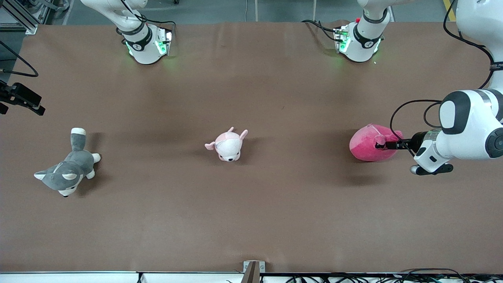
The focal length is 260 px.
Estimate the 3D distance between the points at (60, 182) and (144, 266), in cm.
43.1
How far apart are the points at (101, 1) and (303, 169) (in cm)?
100.9
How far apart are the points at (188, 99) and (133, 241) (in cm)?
64.8
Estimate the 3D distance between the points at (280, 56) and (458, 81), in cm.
86.0
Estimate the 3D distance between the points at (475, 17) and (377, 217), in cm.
72.4
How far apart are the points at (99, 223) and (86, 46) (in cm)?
91.3
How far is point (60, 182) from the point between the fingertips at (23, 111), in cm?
38.6
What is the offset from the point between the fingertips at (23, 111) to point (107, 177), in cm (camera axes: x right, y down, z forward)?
-4.5, 22.7, 45.1
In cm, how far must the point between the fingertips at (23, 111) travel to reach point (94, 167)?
50.7
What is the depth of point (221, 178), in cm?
108.5
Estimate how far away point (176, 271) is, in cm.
96.6
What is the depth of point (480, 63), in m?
1.28
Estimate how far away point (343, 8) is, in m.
2.48
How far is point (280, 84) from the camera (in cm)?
124.2
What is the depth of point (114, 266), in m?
0.97
